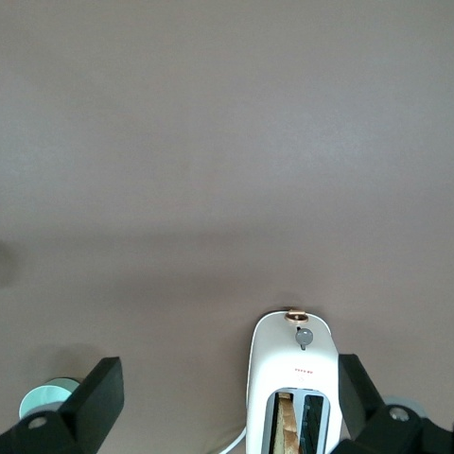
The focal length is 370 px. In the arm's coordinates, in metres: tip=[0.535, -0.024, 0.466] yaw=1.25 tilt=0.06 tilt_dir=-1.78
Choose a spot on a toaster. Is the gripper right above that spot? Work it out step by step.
Toaster: at (295, 373)
Where the gripper would land: (261, 229)
Offset right in the picture: about 0.048 m
Offset up in the picture: about -0.180 m
Picture right, in the arm's axes = (cos(yaw), sin(yaw)) = (cos(1.25), sin(1.25)) = (0.315, 0.949)
Picture up, in the arm's axes = (-sin(yaw), cos(yaw)) = (-0.949, 0.315)
Move = offset right * picture right + offset up * picture up = 0.048 * (0.315, 0.949) + (-0.180) * (-0.949, 0.315) = (0.186, -0.011) m
Goal = tip + move = (0.535, -0.024) + (0.186, -0.011) = (0.721, -0.035) m
Length of the move = sqrt(0.186^2 + (-0.011)^2) = 0.186 m
Lined up (within 0.02 m)? 0.186 >= 0.02, so no
